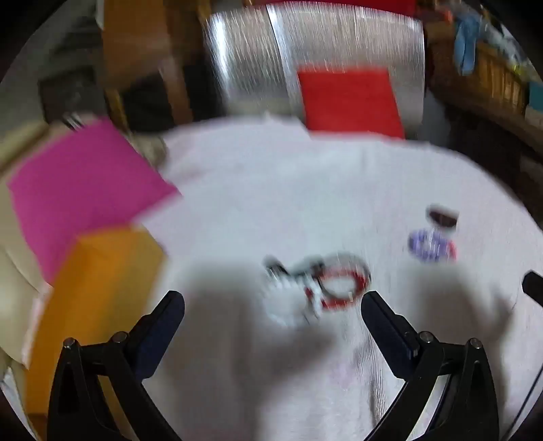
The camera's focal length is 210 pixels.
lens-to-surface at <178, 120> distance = 28.7 inches
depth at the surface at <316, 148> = 20.5 inches
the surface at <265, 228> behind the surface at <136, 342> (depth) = 9.8 inches
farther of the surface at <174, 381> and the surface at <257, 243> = the surface at <257, 243>
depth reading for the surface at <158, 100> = 26.0 inches
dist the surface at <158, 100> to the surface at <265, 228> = 31.9 inches
